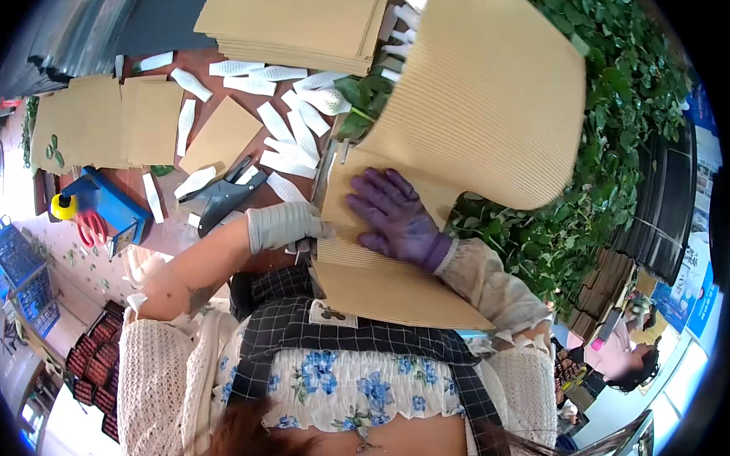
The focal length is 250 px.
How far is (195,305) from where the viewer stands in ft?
0.780

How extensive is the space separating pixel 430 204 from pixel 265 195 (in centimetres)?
26.8

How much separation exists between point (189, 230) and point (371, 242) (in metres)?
0.310

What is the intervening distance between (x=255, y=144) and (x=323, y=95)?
131 mm

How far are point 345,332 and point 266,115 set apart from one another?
312 mm

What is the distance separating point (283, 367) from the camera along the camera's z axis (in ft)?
0.536

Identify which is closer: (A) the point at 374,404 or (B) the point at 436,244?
(A) the point at 374,404

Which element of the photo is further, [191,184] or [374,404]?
[191,184]

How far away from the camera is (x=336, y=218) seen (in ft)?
1.148

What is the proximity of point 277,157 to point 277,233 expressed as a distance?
123 millimetres

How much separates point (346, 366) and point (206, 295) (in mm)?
196

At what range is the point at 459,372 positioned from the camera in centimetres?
19.5

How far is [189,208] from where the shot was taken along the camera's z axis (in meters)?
0.343

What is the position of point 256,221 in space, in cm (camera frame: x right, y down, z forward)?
(-12.6, -0.8, 27.4)

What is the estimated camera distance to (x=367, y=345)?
0.187 meters

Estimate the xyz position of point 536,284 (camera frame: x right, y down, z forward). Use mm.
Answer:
(360, 116, 420)

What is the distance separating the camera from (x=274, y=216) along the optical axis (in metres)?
0.286

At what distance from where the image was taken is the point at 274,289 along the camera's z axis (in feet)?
1.070

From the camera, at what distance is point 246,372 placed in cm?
15.3

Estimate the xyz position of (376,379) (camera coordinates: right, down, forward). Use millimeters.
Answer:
(11, 120, 174)
